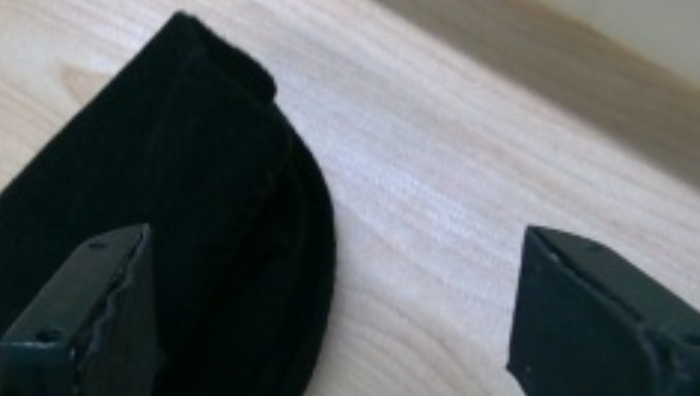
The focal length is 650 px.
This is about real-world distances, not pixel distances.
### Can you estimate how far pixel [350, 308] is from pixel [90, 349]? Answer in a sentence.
I get 107 millimeters.

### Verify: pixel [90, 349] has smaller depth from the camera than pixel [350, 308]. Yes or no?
Yes

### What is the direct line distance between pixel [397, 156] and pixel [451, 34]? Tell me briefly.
38 millimeters or so.

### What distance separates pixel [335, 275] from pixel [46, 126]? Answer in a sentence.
My estimate is 101 millimeters.

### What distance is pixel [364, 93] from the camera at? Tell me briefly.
Looks like 184 millimeters.

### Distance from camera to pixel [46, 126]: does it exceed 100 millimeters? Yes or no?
Yes

